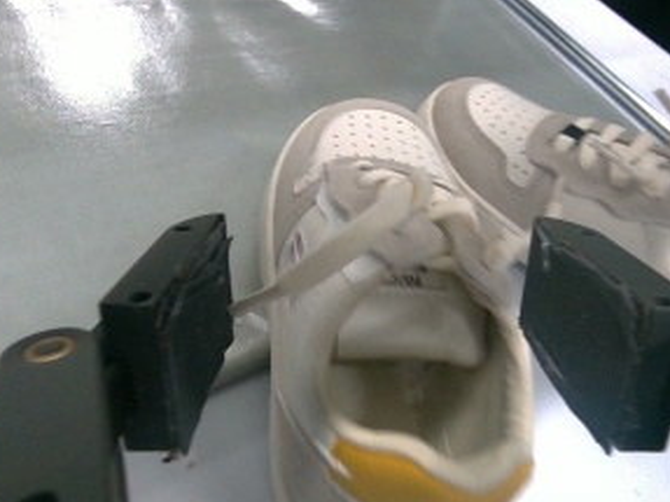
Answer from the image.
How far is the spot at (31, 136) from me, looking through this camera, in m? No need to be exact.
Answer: 0.21 m or so.
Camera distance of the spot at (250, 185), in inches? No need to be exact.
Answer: It's about 9 in away.
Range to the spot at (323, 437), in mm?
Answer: The spot at (323, 437) sits about 96 mm away.
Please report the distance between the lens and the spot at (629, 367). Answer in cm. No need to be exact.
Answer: Somewhere near 7 cm.
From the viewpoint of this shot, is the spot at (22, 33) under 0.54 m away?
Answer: Yep
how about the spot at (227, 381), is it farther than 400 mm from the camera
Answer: Nope
